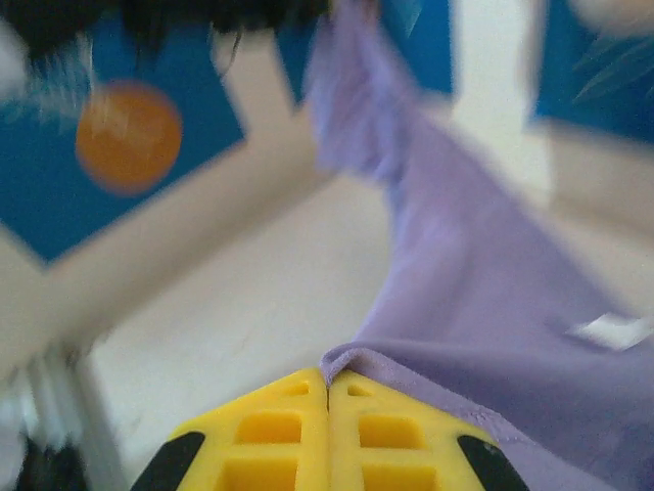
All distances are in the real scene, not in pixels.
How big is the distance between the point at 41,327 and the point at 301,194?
535 mm

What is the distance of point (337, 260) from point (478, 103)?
1.094 ft

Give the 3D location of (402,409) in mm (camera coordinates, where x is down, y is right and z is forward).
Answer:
(30, 14, 72)

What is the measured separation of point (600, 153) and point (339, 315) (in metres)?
0.416

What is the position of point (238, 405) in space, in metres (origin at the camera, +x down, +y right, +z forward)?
(0.029, -0.016, 0.073)

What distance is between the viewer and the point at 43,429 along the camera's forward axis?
576 millimetres

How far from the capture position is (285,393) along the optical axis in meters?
0.078

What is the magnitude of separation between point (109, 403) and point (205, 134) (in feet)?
1.503

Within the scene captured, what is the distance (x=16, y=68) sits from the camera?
240 mm

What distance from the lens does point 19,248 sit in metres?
0.596

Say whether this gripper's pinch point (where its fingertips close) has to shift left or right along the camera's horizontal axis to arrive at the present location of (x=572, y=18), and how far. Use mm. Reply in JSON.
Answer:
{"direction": "right", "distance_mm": 285}

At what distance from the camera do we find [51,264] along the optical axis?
2.087 feet

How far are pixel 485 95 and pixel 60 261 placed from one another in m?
0.719

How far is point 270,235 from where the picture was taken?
0.758m

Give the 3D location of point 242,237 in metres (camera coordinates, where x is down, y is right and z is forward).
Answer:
(-0.015, -0.163, 0.795)

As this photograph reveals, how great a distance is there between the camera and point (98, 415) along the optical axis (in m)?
0.571

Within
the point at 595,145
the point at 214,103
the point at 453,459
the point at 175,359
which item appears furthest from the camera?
the point at 214,103

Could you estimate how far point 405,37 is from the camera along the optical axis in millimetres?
658

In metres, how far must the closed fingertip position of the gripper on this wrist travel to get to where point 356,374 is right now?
0.011

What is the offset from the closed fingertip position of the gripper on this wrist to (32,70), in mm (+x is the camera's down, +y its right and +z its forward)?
(-141, -181, 150)

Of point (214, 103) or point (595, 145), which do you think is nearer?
point (595, 145)

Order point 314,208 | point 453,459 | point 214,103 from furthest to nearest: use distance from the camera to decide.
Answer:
1. point 314,208
2. point 214,103
3. point 453,459

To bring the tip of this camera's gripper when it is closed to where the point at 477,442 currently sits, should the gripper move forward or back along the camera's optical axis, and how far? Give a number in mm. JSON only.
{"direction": "back", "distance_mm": 32}

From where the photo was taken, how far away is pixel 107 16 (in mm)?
253

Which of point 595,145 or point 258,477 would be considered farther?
point 595,145

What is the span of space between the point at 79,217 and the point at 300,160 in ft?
1.435
